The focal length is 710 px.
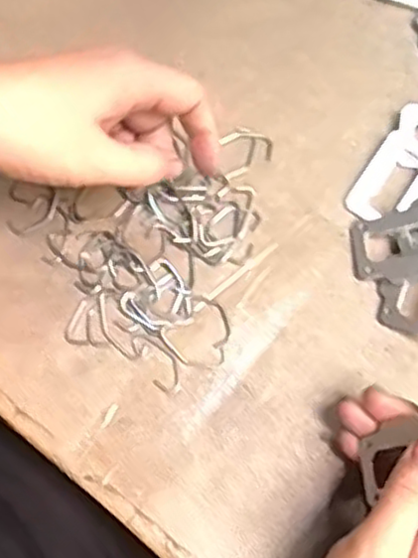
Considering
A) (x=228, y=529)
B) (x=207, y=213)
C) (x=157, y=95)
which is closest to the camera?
(x=157, y=95)

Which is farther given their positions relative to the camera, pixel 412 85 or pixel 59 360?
pixel 412 85

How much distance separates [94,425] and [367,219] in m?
0.184

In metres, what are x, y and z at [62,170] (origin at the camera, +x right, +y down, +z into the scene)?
(-0.063, -0.046, 0.301)

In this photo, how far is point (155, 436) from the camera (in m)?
0.361

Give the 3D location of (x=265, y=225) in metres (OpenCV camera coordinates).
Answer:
(0.031, -0.029, 0.392)

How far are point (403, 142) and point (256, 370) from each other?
0.152 metres

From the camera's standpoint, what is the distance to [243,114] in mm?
415

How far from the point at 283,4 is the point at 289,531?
0.299m

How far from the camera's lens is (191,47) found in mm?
417

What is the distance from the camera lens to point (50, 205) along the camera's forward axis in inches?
15.21

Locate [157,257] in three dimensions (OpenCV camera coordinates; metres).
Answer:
(-0.028, -0.011, 0.383)

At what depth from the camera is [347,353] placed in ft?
1.245

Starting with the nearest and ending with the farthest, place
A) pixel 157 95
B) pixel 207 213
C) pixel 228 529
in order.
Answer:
pixel 157 95 → pixel 228 529 → pixel 207 213

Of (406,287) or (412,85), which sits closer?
(406,287)

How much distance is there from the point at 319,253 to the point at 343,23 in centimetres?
14.4

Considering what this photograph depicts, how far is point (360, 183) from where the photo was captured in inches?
15.77

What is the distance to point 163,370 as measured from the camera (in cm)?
37.0

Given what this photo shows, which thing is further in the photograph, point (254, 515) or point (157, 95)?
point (254, 515)

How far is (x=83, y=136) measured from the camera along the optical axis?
29.6 cm

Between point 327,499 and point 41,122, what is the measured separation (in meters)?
0.228

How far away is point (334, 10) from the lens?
0.432m

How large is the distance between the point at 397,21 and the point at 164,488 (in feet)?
0.986
